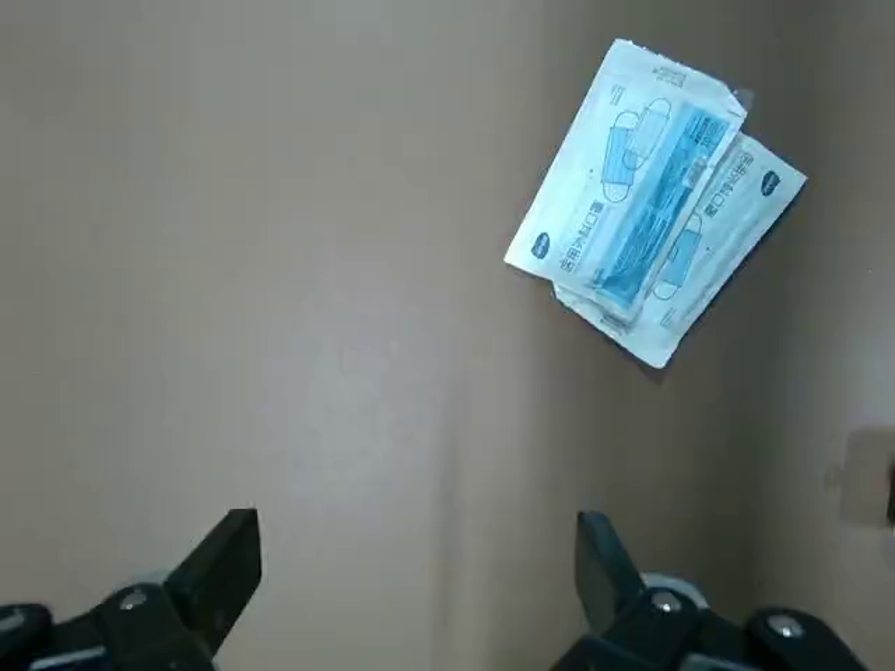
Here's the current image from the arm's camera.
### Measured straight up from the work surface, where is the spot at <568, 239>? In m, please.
~0.017 m.

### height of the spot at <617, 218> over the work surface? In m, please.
~0.024 m.

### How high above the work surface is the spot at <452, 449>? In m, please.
~0.000 m.

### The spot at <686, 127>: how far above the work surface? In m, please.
~0.022 m.

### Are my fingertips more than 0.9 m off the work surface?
No.

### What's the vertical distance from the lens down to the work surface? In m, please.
~0.582 m.

